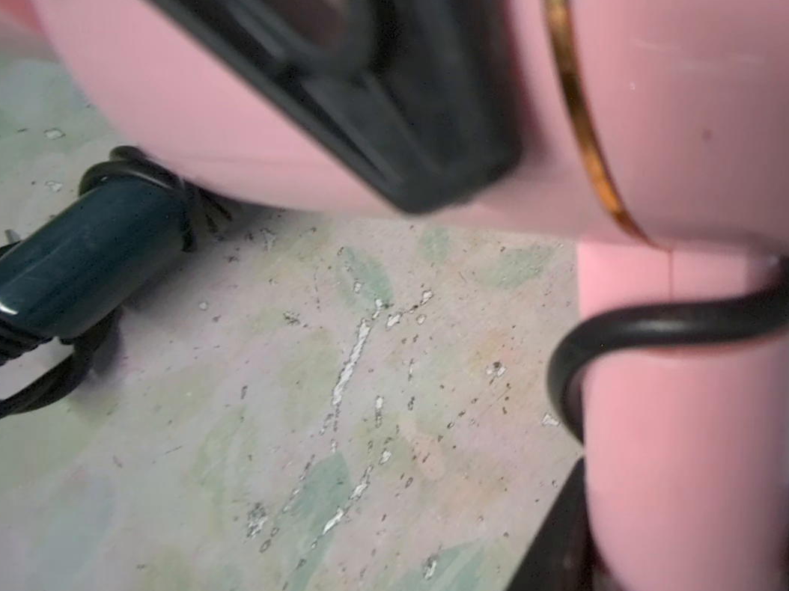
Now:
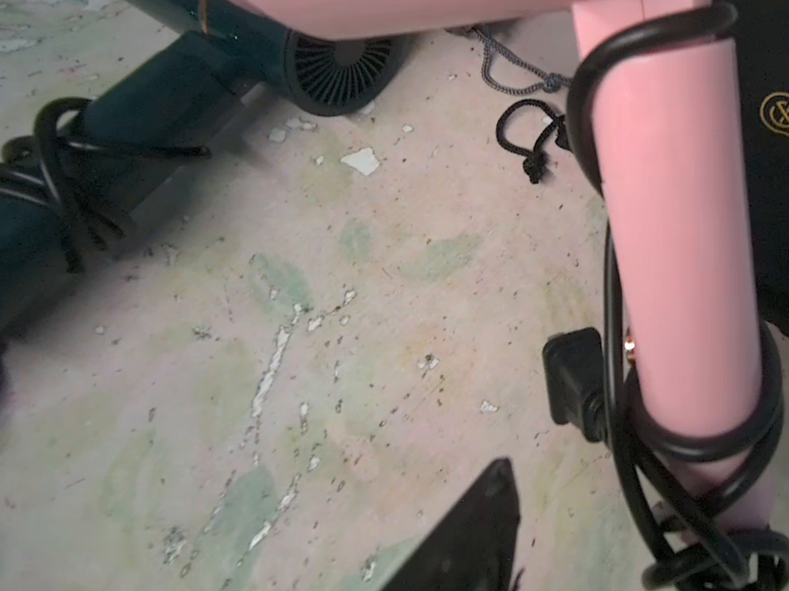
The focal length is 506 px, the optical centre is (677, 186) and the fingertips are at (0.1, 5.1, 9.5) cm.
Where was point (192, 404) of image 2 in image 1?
[280, 386]
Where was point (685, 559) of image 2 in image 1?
out of view
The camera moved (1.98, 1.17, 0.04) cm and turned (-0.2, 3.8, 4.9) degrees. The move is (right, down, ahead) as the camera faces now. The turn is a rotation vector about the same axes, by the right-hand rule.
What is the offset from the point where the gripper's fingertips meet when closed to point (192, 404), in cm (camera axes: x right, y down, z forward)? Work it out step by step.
Match in image 1: (280, 386)
Lens distortion: small
Corrected for the turn = (280, 386) rotated by (0.2, -3.8, -4.9) degrees = (243, 432)
Parallax in x = 243 − 192 = 51 px
Pixels from centre = 243 − 677 = -434 px
Depth = (focal length × move right − pixels from centre × move ahead) / parallax = (506 × 1.98 − (-434) × 0.04) / 51 = (1001.88 − (-17.36)) / 51 = 1019.24 / 51 = 20.0 cm
Right of the camera ≈ -19.3 cm
Down from the camera ≈ 8.0 cm
From the fingertips = (right, down, depth) − fingertips = (-19.3, 8.0, 20.0) − (0.1, 5.1, 9.5) = (-19.4, 2.9, 10.5) cm
Between the fingers? no
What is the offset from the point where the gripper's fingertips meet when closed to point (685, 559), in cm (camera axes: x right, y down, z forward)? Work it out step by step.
Match in image 1: out of view, so can't triangulate
Depth by eye ≈ 13.2 cm
Right of the camera ≈ 0.2 cm
Down from the camera ≈ 9.1 cm
From the fingertips = (right, down, depth) − fingertips = (0.2, 9.1, 13.2) − (0.1, 5.1, 9.5) = (0.1, 4.0, 3.7) cm
Between the fingers? no
